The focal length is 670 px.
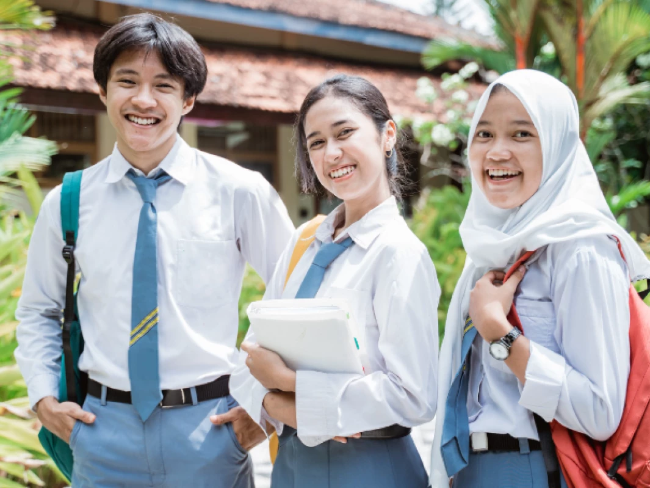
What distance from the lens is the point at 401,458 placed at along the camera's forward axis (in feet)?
5.43

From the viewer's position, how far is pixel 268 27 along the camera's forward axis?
28.1 ft

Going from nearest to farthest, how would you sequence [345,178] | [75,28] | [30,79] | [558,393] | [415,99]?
[558,393], [345,178], [30,79], [75,28], [415,99]

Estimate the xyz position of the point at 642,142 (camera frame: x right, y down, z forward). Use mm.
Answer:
(4681, -1504, 9907)

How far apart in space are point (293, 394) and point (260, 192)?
2.51ft

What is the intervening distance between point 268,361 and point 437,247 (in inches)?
214

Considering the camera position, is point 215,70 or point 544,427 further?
point 215,70

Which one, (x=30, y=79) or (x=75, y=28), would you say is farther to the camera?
(x=75, y=28)

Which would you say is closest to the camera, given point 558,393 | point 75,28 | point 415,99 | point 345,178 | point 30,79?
point 558,393

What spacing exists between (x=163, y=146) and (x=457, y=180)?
24.3 feet

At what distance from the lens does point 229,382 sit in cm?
188

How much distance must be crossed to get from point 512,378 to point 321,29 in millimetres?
8047

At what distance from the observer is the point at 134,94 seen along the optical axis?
203cm

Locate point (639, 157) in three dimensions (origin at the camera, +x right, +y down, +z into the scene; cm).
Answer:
(465, -127, 995)

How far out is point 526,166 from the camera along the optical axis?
1.62 metres

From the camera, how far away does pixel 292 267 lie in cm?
192

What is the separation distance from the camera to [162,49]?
2.03 m

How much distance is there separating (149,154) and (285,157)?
769 centimetres

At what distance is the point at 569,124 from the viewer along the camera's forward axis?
1642mm

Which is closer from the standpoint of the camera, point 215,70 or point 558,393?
point 558,393

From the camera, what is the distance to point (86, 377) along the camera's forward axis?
2.09 m

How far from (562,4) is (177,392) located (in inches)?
232

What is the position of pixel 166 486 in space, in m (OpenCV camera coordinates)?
(-0.45, 0.69, 1.91)
